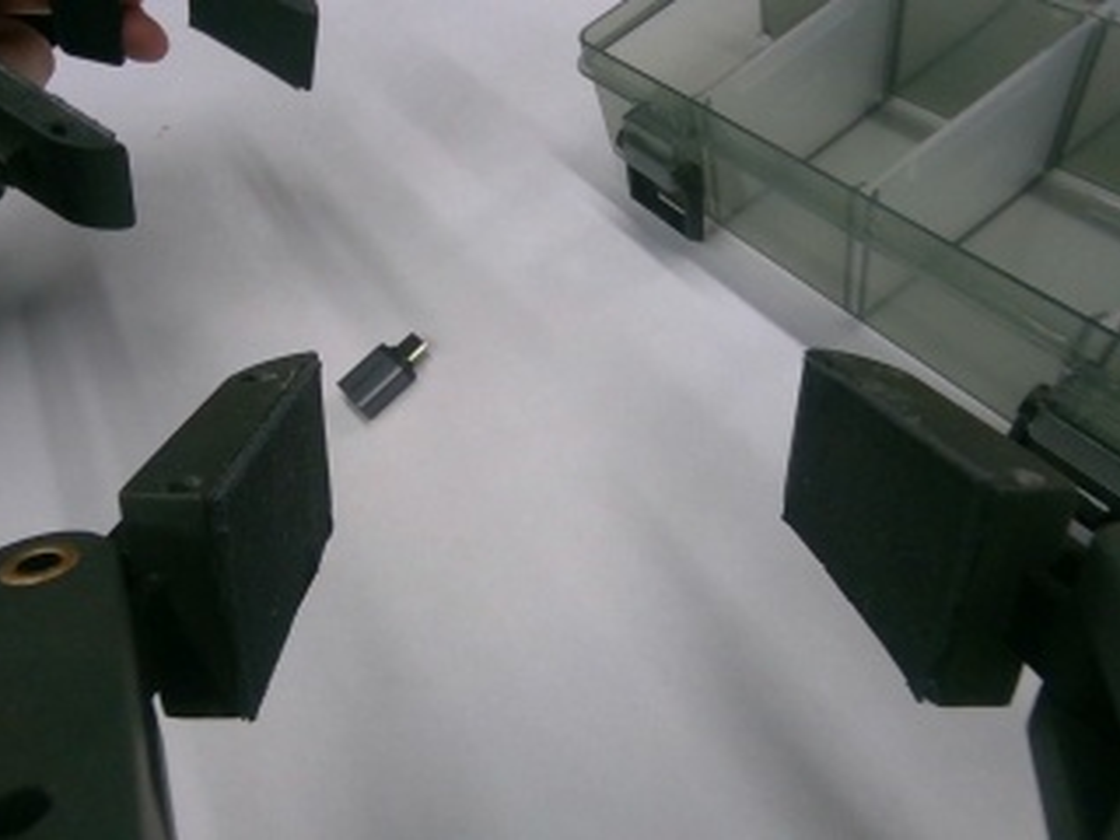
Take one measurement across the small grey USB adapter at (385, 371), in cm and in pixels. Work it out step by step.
Physical size ≈ 2.7 cm
Edge pixels: (352, 405), (419, 338)
Size in pixels = √((419 − 352)² + (405 − 338)²) = 95 px
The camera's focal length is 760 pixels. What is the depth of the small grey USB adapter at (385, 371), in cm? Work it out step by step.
Distance = focal length × physical size ÷ size in pixels = 760 × 2.7 ÷ 95 = 21.6 cm
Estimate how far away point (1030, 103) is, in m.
0.158
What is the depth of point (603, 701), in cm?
15.5
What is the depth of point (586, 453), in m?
0.186
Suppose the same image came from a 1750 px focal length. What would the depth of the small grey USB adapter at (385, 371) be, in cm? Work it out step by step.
Distance = focal length × physical size ÷ size in pixels = 1750 × 2.7 ÷ 95 = 49.7 cm
